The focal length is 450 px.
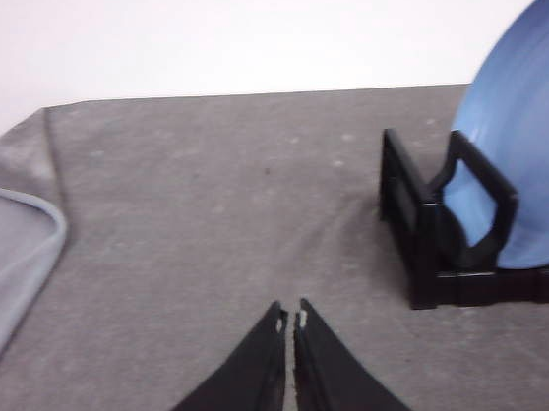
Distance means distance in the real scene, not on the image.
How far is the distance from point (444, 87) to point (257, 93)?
0.961 feet

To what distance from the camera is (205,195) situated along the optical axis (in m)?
0.446

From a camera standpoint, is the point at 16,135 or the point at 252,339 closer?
the point at 252,339

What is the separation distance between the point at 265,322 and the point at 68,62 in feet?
2.392

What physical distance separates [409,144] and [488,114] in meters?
0.152

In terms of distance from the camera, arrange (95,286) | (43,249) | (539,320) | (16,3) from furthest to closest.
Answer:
(16,3), (43,249), (95,286), (539,320)

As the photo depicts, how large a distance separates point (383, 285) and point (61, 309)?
22.5 cm

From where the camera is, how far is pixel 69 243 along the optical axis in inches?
15.31

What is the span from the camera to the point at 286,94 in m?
0.710

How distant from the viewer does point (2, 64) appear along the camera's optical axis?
2.359 ft

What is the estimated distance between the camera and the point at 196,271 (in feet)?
1.121

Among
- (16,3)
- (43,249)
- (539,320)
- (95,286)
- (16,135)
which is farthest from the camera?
(16,3)

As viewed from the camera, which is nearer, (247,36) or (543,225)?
(543,225)

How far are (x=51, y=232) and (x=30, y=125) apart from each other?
1.088 feet

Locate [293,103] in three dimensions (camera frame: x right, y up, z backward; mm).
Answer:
(29, 153, -669)

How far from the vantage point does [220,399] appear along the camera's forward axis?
3.05 inches

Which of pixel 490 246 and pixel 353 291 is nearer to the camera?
pixel 490 246

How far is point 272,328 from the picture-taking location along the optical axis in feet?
0.347

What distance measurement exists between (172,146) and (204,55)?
0.213m

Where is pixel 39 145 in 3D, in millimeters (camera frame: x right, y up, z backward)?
(-299, 77, -586)

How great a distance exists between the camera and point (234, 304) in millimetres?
307

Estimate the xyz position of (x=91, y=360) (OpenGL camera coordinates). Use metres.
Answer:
(-0.111, -0.094, -0.276)

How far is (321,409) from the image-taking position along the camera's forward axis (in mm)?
77
